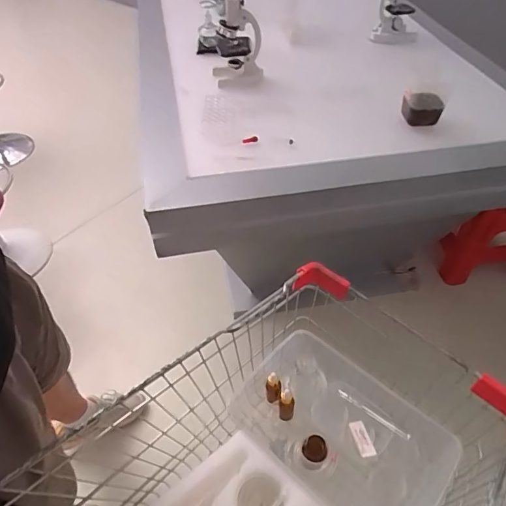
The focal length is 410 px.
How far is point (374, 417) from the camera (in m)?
0.797
